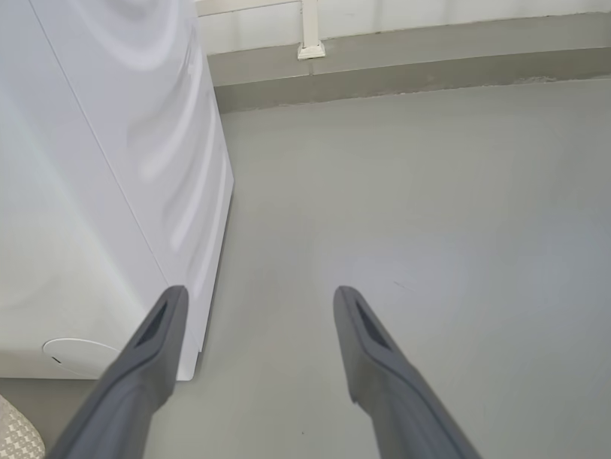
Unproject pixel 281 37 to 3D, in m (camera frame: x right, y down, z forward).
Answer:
(-0.063, -0.516, 0.994)

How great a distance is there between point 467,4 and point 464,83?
24.4 cm

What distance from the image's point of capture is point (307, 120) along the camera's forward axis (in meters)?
0.90

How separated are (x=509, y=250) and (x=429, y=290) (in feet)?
0.46

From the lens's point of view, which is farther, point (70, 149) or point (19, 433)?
point (19, 433)

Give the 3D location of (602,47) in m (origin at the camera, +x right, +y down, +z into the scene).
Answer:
(0.658, -0.404, 0.891)

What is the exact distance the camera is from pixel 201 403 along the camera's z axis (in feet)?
1.42

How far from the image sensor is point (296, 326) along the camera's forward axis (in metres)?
0.50

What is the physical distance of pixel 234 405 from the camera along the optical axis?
43.0cm

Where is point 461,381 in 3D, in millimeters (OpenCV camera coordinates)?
(176, 172, 440)

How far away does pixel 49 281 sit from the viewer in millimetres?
286

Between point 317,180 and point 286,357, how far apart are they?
0.37 metres

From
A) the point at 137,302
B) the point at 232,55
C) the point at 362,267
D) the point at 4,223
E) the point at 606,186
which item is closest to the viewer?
the point at 4,223

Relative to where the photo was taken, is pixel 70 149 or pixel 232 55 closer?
pixel 70 149

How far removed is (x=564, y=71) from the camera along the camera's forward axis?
0.93 meters

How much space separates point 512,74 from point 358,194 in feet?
1.78

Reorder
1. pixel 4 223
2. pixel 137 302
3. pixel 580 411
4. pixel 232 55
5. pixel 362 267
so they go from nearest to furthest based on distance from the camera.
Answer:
pixel 4 223 < pixel 137 302 < pixel 580 411 < pixel 362 267 < pixel 232 55

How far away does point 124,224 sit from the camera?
286 mm

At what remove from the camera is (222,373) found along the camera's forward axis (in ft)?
1.50

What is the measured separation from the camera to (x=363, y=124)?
86.3cm

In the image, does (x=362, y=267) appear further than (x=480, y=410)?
Yes

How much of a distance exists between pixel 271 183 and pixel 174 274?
1.249ft

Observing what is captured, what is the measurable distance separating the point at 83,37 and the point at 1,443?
1.232 ft
